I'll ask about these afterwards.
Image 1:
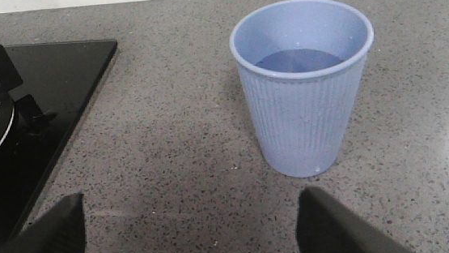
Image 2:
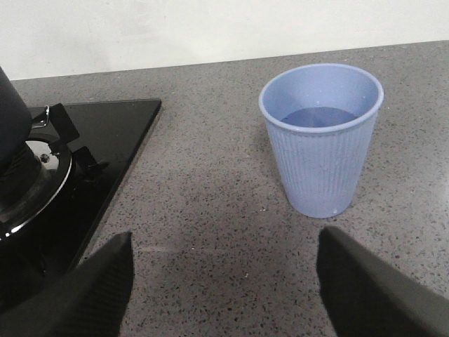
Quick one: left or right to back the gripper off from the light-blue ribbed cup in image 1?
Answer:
Left
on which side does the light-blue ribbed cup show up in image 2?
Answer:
Right
